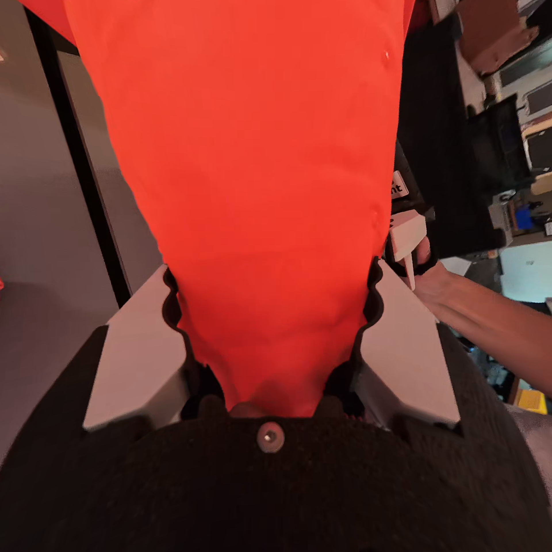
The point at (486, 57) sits 1537 millimeters from the camera.
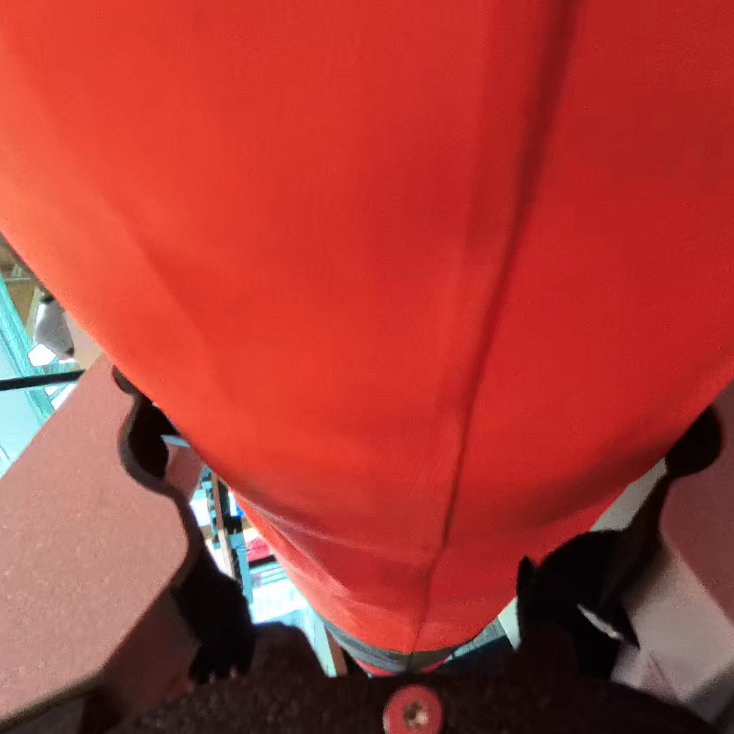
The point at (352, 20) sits 37 millimeters from the camera.
